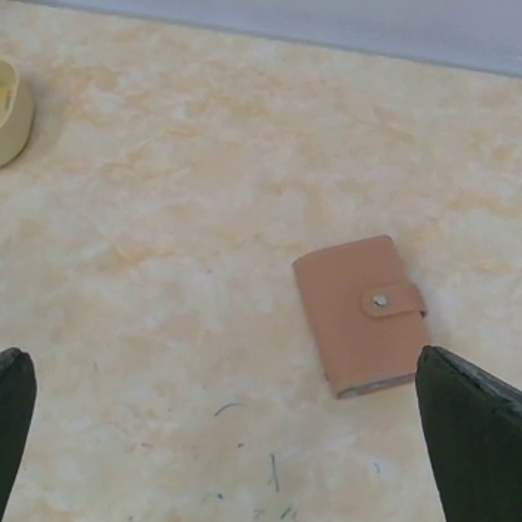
Prompt: What's the minimum gripper opening that fits around the wallet at pixel x=361, y=297 in mm? Number only.
Response: 78

Prompt: what is distance of the wallet at pixel x=361, y=297 to the camera
Give it in mm. Number only.
Response: 445

